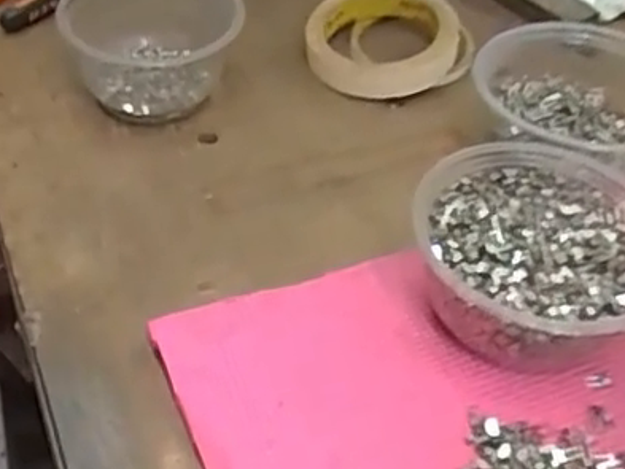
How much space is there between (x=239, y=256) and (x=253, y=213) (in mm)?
34

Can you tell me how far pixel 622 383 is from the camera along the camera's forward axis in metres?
0.47

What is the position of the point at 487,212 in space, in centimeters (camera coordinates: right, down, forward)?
(8.2, -1.2, 46.7)

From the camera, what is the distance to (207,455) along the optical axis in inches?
16.91

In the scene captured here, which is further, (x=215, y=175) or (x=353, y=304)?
(x=215, y=175)

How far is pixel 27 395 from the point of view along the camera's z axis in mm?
1096

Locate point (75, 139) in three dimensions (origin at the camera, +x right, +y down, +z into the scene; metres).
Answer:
(-0.149, -0.060, 0.571)

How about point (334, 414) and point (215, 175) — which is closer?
point (334, 414)

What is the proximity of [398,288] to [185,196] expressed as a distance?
0.14m

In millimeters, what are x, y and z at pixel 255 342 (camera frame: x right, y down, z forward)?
(-29, 53, 469)

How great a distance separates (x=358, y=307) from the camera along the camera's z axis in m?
0.49

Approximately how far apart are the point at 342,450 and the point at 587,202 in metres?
0.17

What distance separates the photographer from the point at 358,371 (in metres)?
0.46

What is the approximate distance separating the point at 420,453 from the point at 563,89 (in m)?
0.26

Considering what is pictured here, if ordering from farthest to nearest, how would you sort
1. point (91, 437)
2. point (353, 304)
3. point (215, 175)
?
point (215, 175)
point (353, 304)
point (91, 437)

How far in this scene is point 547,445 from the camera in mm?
441

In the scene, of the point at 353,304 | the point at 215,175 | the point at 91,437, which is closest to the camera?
the point at 91,437

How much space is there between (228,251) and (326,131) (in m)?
0.12

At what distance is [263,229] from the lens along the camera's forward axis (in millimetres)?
534

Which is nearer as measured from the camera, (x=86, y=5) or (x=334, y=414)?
(x=334, y=414)

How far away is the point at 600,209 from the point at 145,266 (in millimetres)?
232

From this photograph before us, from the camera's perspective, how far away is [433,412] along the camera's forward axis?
450 mm

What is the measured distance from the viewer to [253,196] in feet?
1.80
